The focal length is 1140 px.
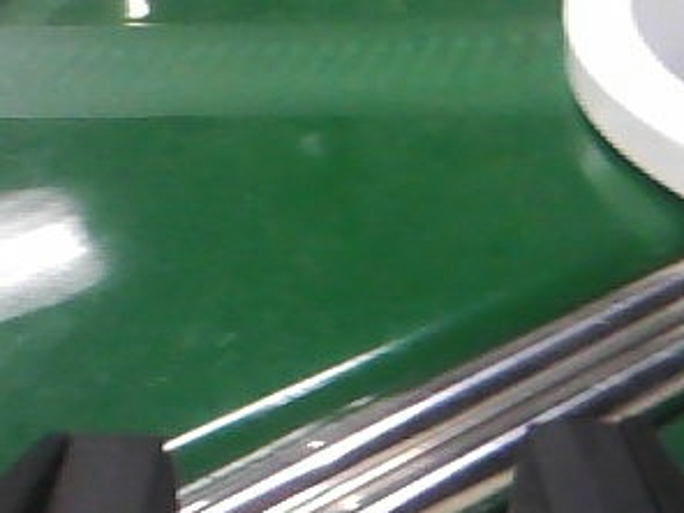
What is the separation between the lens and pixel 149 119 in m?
0.753

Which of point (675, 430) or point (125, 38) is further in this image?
point (125, 38)

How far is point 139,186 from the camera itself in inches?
26.83

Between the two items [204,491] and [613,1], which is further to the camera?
[613,1]

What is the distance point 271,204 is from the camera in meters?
0.649

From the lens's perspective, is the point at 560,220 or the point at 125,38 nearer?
the point at 560,220

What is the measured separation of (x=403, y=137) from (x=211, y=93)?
15.5 cm

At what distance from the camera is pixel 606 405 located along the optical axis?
0.492m

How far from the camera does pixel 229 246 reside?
2.034 ft

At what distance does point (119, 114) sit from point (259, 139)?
0.372ft

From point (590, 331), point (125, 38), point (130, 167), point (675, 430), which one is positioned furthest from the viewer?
point (125, 38)

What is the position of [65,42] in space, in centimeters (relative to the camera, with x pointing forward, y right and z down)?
(87.0, -21.1, -16.5)

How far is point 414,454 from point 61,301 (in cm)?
21.6

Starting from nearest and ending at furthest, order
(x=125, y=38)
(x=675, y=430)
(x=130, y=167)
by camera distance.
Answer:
(x=675, y=430) < (x=130, y=167) < (x=125, y=38)

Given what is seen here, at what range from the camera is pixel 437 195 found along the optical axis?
64.0 centimetres

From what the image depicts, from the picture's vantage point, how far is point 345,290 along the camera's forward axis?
579 mm

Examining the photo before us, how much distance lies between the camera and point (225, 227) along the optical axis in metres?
0.635

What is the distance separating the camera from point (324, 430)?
0.501m

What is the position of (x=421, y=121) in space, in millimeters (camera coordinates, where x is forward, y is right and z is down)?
(711, 51, -85)

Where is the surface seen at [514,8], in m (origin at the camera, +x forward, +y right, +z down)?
(0.838, 0.129, -0.185)

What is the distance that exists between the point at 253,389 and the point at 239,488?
0.059 meters

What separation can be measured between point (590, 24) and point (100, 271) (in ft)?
1.111

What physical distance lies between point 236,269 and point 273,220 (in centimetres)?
4.7
